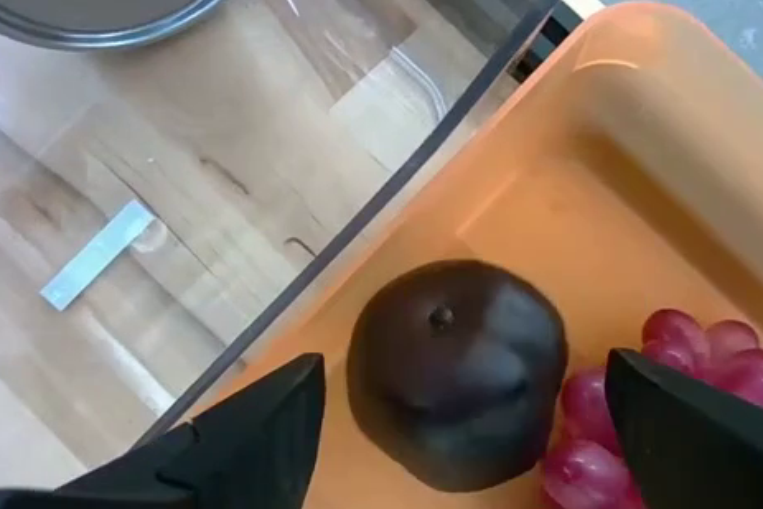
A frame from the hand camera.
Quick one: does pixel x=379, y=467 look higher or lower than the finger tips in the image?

Lower

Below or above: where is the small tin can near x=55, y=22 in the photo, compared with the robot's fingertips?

Above

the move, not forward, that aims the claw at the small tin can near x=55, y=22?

Left: 11.8 cm, up: 7.4 cm

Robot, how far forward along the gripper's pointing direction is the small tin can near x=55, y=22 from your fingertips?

7.3 cm

